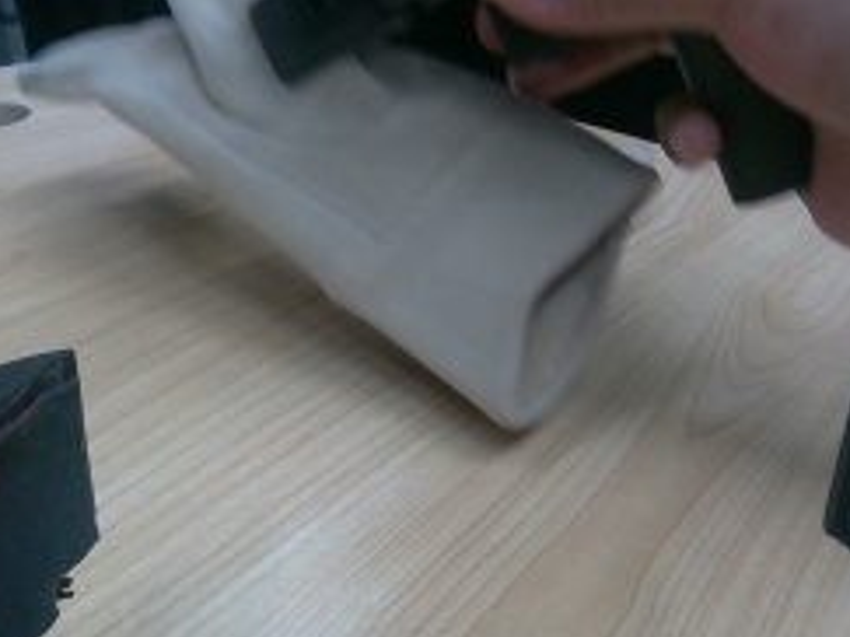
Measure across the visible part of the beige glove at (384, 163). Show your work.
Physical span ≈ 15.0 cm
Opposite edges: (177, 18), (601, 316)
Apparent span = √((601 − 177)² + (316 − 18)²) = 518 px
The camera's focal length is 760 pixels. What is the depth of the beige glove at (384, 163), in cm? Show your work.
Depth = focal length × physical span / apparent span = 760 × 15.0 / 518 = 22.0 cm
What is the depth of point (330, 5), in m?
0.20
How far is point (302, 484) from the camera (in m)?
0.19
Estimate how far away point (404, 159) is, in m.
0.21
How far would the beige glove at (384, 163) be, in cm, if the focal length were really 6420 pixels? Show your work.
Depth = focal length × physical span / apparent span = 6420 × 15.0 / 518 = 185.9 cm
